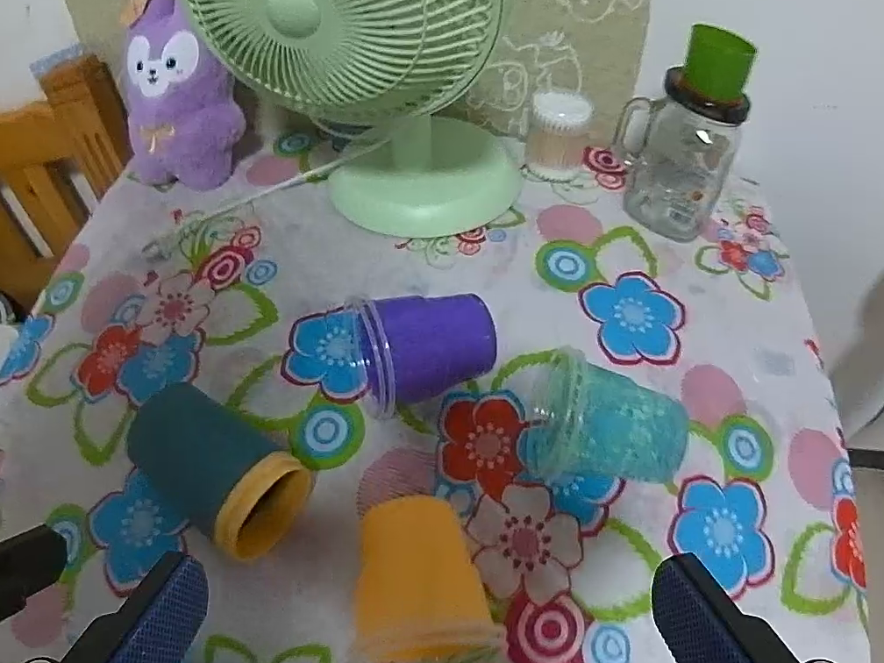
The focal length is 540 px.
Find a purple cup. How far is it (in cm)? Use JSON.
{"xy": [419, 345], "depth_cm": 30.7}
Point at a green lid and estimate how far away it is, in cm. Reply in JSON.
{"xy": [721, 60], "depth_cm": 28.8}
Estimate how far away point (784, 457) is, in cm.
32.5
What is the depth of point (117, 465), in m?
0.337
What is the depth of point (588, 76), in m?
0.442
